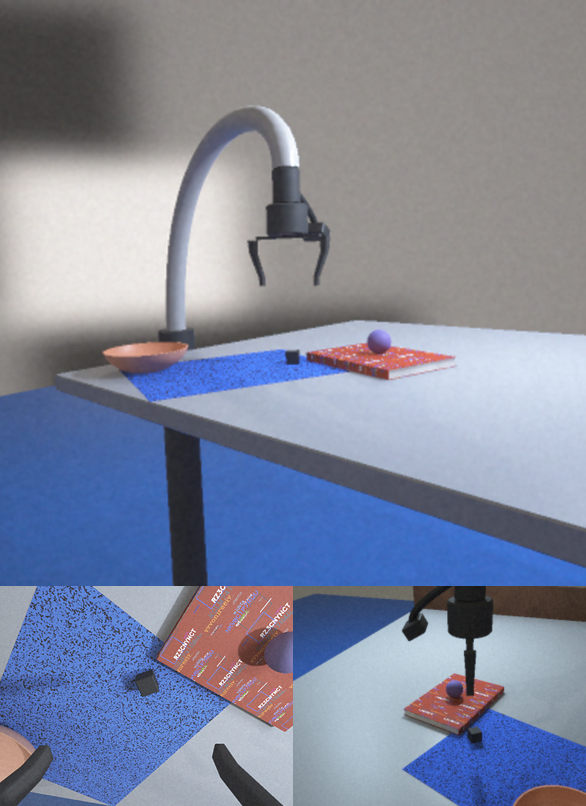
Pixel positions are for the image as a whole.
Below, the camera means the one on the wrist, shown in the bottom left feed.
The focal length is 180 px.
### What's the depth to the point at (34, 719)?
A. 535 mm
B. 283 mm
B. 283 mm

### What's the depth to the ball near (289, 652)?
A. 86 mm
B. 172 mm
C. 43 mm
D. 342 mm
B. 172 mm

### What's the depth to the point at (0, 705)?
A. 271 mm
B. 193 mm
A. 271 mm

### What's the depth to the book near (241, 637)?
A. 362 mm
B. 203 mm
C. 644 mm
B. 203 mm

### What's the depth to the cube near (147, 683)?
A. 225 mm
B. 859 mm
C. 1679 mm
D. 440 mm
A. 225 mm

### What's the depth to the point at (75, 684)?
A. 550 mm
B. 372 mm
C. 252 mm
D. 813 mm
C. 252 mm

